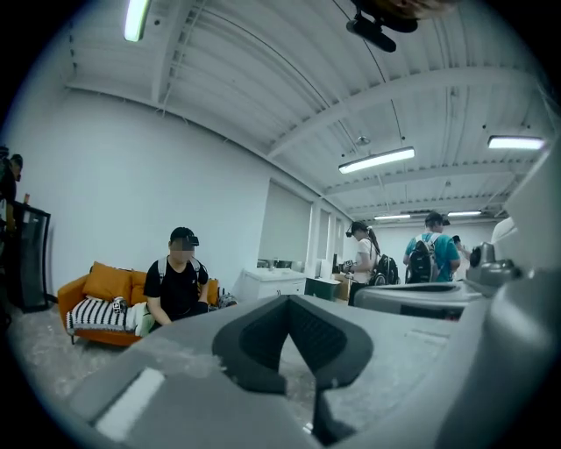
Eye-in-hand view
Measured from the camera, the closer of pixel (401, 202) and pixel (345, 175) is pixel (345, 175).
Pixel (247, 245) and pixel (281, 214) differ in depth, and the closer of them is pixel (247, 245).
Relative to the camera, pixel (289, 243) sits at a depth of 2.7 m.
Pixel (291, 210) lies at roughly 2.7 m from the camera.
